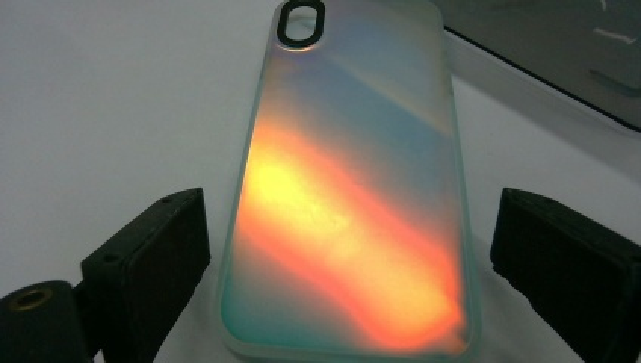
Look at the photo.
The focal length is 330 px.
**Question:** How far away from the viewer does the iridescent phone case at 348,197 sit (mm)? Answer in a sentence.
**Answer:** The iridescent phone case at 348,197 is at a depth of 112 mm.

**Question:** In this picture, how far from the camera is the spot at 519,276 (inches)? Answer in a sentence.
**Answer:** The camera sees the spot at 519,276 at a depth of 3.1 in.

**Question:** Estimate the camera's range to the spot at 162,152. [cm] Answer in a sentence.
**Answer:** The estimated depth of the spot at 162,152 from the camera is 12.3 cm.

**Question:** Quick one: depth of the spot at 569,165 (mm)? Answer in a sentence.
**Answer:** In camera coordinates, the spot at 569,165 has a depth of 121 mm.

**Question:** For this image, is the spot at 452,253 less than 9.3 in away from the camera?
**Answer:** yes

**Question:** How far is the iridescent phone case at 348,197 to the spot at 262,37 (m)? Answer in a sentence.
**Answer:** The estimated distance from the spot at 262,37 to the iridescent phone case at 348,197 is 0.089 m.

